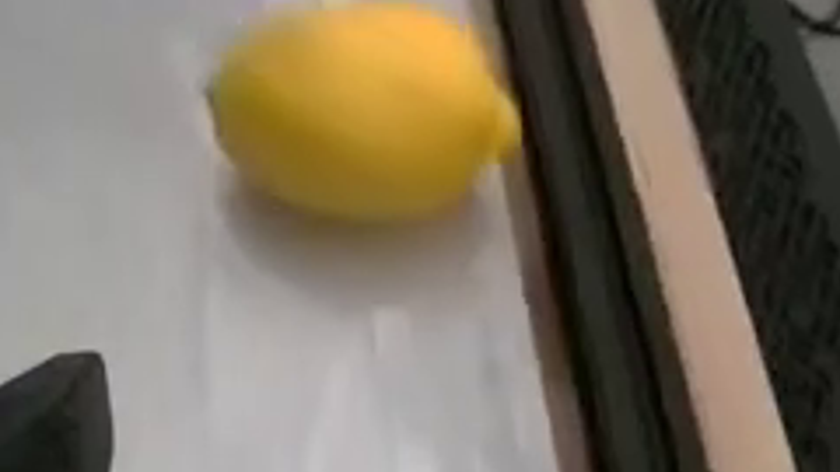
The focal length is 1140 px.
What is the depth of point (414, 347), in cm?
26.7
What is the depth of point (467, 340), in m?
0.27
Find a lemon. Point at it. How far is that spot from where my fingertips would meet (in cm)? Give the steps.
Where the fingertips would meet: at (478, 407), depth ≈ 10.9 cm
Lemon: at (365, 117), depth ≈ 24.8 cm
Ahead = object depth − fingertip depth = 24.8 − 10.9 = 13.9 cm
Right of the fingertips ≈ -1.1 cm
Down from the fingertips ≈ -3.9 cm
Distance = √(ahead² + right² + down²) = √(13.9² + (-1.1)² + (-3.9)²) = 14.5 cm
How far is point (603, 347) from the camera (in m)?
0.25
